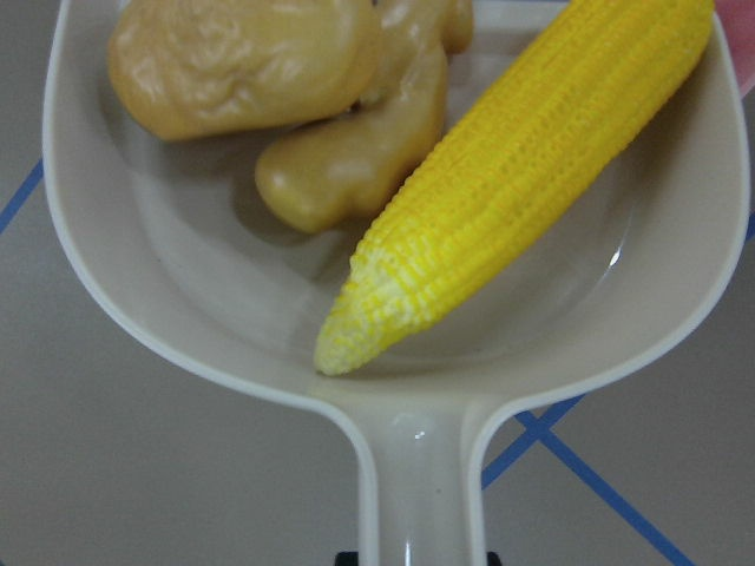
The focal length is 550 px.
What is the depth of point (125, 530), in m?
0.432
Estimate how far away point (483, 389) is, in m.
0.139
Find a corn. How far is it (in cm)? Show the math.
Location: (596, 76)
Edge pixels: (453, 127), (555, 222)
Size in pixels = sqrt((555 - 453)^2 + (222 - 127)^2) = 139 px
Physical size ≈ 4.2 cm
Distance from the camera = focal length * physical size / size in pixels = 550 * 4.2 / 139 = 16.6 cm
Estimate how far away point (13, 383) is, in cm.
44.0
